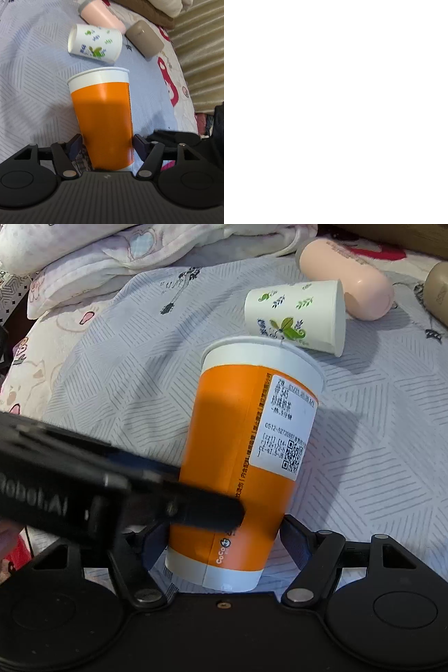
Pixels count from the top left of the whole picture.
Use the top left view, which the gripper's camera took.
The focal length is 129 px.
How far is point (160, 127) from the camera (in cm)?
32.9
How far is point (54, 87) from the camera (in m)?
0.174
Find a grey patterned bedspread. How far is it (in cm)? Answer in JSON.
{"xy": [10, 82], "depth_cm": 13.2}
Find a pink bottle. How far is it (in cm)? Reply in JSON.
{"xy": [101, 15], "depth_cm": 21.6}
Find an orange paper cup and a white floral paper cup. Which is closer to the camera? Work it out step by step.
Orange paper cup: at (103, 117), depth ≈ 13.8 cm
White floral paper cup: at (94, 43), depth ≈ 18.1 cm
Comparison: 13.8 < 18.1
Closer to the camera: orange paper cup
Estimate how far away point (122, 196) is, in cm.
4.4
